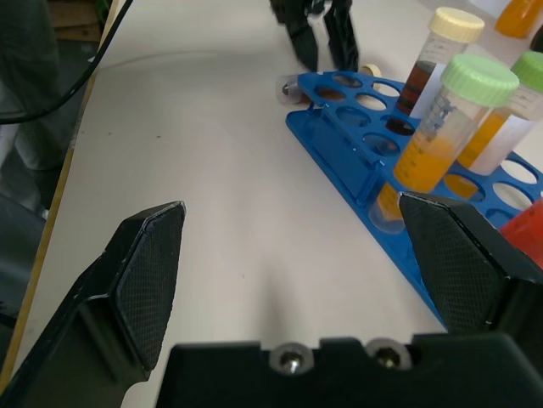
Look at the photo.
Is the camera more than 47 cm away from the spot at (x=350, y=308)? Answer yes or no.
No
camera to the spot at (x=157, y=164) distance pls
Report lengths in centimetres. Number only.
24.8
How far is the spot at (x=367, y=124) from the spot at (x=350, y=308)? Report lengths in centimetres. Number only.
14.3
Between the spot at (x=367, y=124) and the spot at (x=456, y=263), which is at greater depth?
spot at (x=367, y=124)
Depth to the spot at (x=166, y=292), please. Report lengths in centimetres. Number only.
8.4
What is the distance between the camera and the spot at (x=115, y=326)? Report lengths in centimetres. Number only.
6.2
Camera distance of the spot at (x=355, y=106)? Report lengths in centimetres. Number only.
27.2
